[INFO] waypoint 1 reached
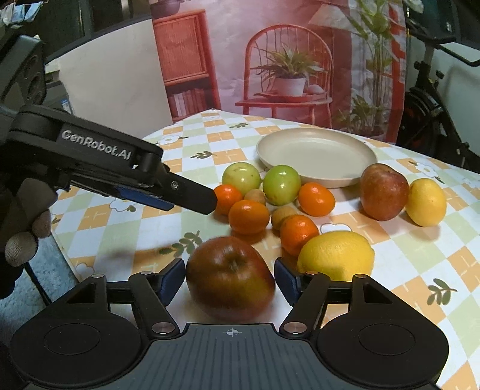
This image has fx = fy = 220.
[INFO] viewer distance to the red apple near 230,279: 12 centimeters
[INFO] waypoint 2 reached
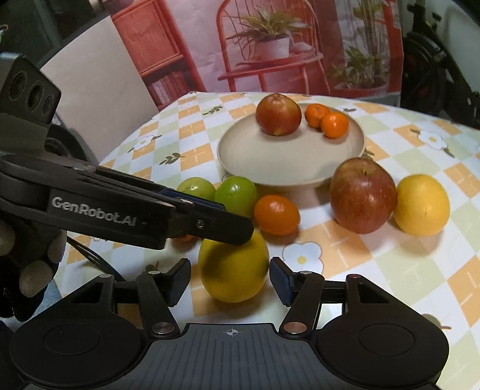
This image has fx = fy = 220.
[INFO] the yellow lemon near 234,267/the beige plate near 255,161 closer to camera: the yellow lemon
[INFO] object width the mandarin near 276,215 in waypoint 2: 4 centimeters
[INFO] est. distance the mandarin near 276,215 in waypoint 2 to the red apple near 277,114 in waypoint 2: 16 centimeters
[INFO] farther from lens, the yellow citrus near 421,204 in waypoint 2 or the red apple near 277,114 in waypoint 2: the red apple
